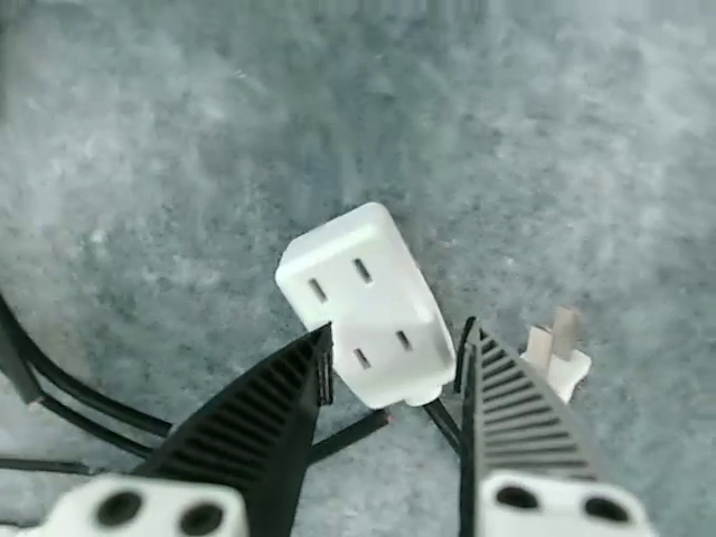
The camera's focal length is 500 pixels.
Seen from the camera, the loose two-prong plug at pixel (556, 352) lies at a depth of 14.2 cm.
The real-world distance between the loose two-prong plug at pixel (556, 352) and point (324, 414) is approximately 7.1 cm.
Of point (619, 424) and the white outlet socket at pixel (358, 295), the lower depth value goes to the white outlet socket at pixel (358, 295).
The white outlet socket at pixel (358, 295) lies at a distance from point (661, 364) of about 8.9 cm.
Point (690, 93) lies at a distance from point (444, 291) of about 7.4 cm.
